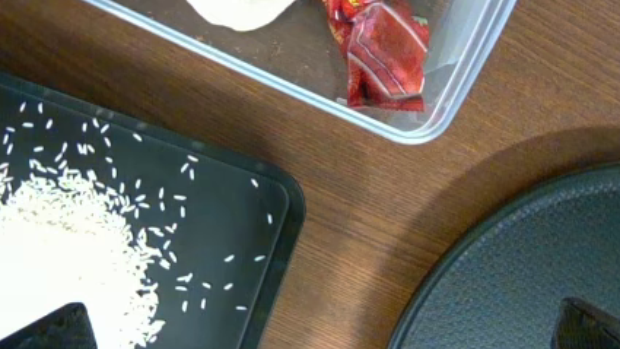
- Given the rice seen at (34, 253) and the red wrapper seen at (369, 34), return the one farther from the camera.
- The rice
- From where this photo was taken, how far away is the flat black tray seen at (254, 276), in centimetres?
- Around 31.0 centimetres
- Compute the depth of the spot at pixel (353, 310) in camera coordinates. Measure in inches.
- Around 12.4 inches
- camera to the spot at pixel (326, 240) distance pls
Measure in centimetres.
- Around 31.4 centimetres
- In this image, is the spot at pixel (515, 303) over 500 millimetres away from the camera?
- Nope
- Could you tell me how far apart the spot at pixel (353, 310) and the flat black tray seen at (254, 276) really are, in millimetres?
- Around 69 millimetres
